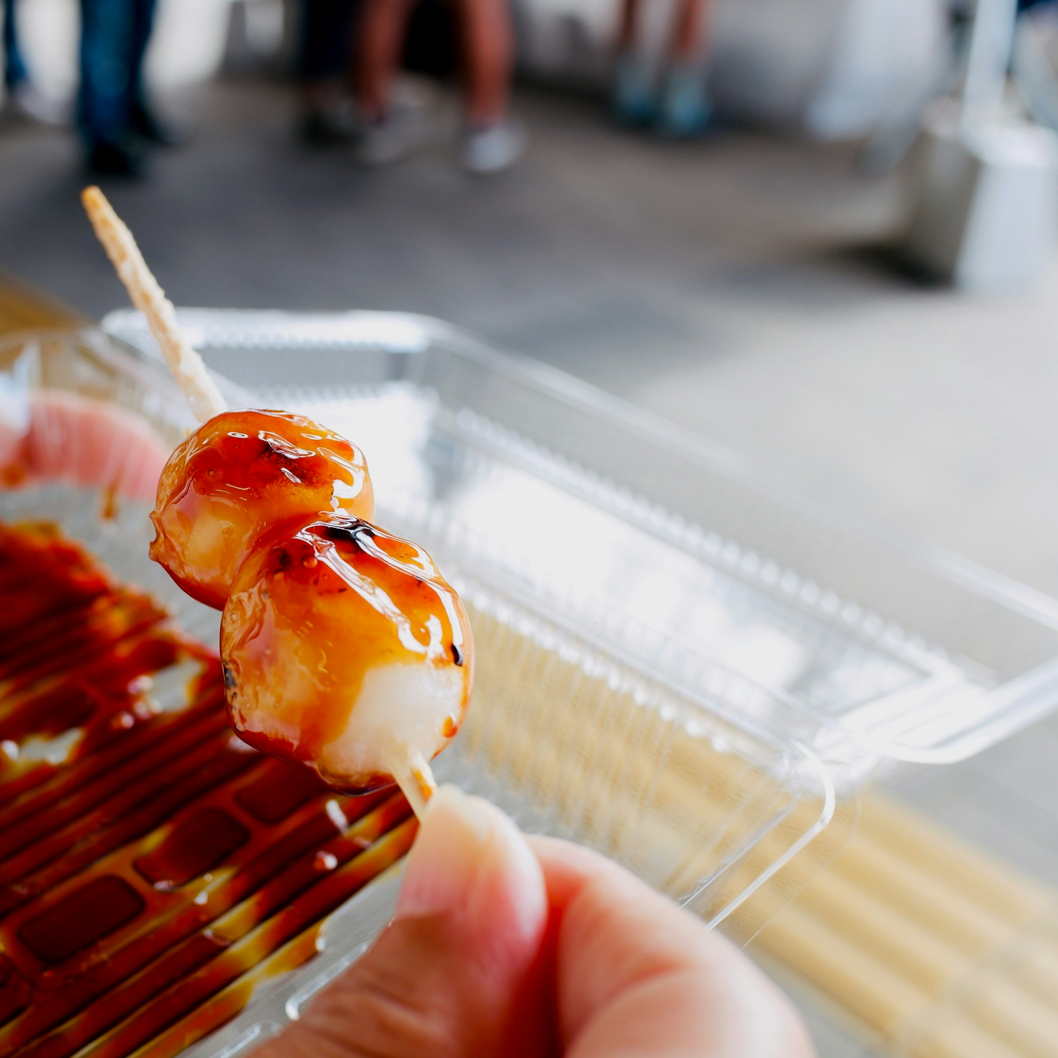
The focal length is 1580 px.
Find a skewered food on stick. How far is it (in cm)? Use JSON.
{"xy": [303, 577], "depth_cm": 19.4}
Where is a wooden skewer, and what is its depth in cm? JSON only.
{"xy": [203, 395], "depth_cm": 21.8}
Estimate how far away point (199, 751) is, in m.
0.272
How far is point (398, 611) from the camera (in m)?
0.194
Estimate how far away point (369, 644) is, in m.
0.192
